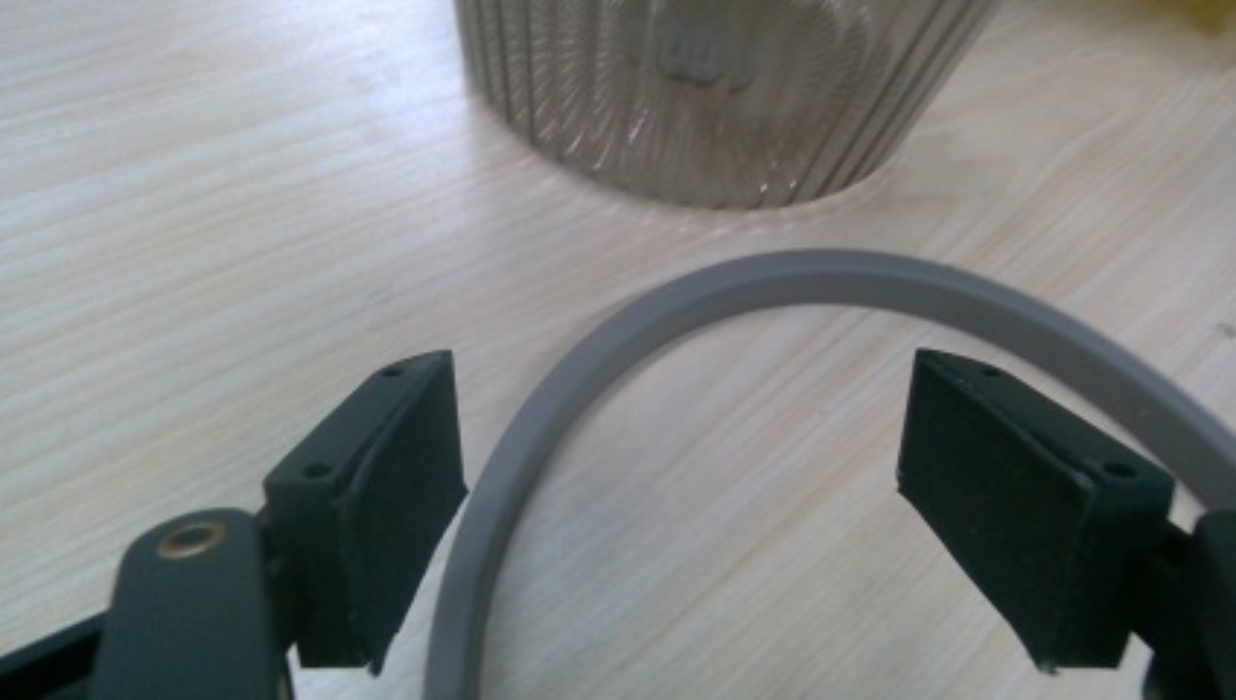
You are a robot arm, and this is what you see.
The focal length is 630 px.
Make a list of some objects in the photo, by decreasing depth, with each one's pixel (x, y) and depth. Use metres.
1. gray rubber ring: [1182, 436]; 0.168 m
2. ribbed translucent plastic cup: [698, 103]; 0.164 m

